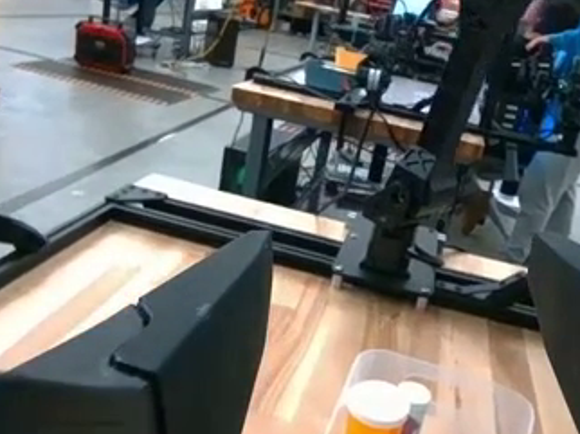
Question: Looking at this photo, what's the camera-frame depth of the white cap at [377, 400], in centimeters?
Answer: 42.1 centimeters

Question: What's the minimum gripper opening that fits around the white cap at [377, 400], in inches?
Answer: 1.8 inches

